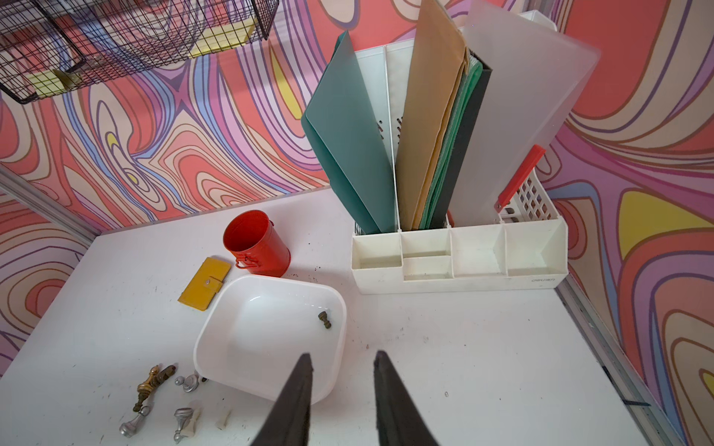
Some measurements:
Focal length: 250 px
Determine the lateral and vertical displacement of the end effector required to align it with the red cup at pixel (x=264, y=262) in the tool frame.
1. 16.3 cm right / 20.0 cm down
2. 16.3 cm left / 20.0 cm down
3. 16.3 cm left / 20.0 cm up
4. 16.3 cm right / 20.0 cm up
2
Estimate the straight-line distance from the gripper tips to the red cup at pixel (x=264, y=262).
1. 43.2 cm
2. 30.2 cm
1
